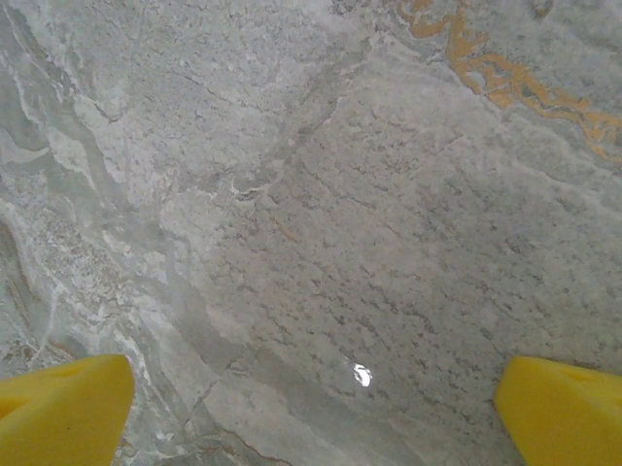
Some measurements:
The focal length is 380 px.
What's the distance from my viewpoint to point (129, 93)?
Its depth is about 5.2 inches.
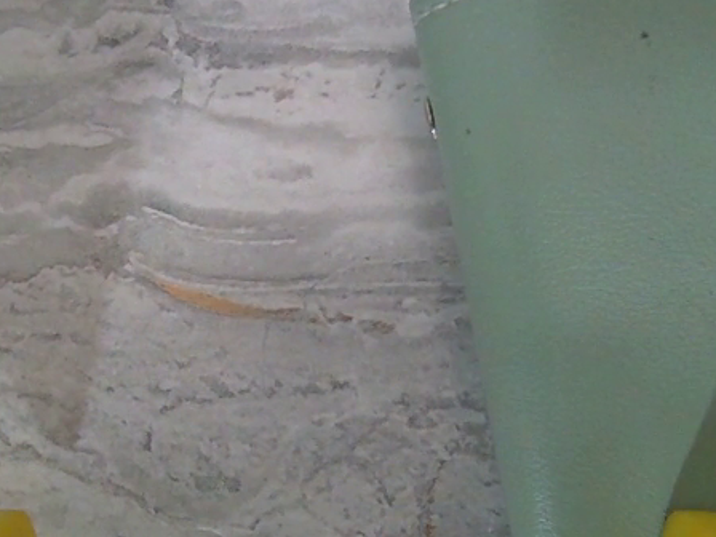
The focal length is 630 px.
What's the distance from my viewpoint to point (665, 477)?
Its depth is about 3.4 inches.
